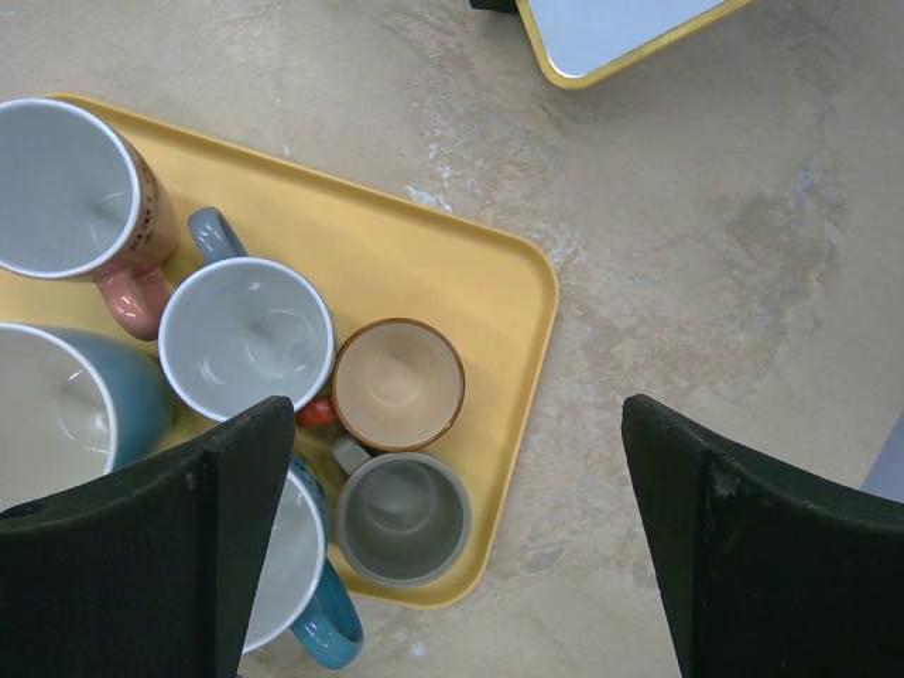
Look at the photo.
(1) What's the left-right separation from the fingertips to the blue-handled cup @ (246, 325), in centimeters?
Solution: Left 10.0 cm.
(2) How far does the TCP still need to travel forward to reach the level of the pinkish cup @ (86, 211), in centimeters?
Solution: 14.4 cm.
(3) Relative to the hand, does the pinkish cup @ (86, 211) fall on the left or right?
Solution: Left.
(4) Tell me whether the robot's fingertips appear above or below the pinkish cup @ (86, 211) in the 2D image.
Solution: Below.
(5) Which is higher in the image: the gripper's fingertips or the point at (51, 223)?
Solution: The point at (51, 223).
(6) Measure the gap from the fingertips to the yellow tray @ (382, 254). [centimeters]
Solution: 18.9 cm.
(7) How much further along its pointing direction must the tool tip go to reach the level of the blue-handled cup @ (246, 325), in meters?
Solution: 0.090 m.
